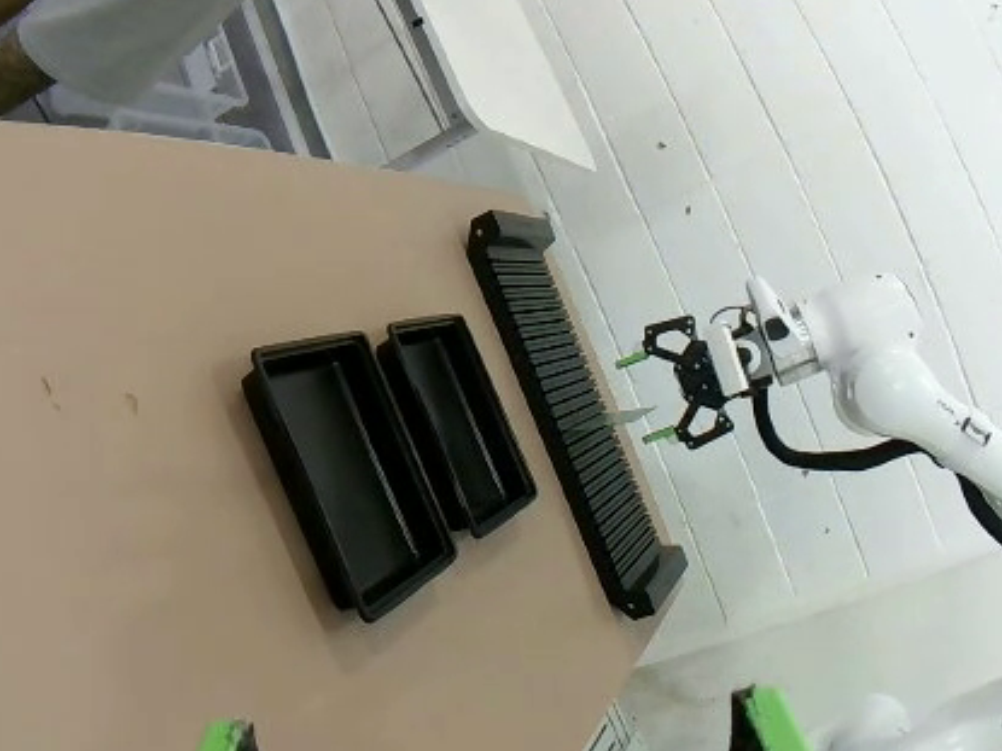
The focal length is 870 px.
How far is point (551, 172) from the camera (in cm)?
222.4
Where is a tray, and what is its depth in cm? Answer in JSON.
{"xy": [317, 394], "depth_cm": 62.1}
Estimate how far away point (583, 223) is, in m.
2.214
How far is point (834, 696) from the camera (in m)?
2.014
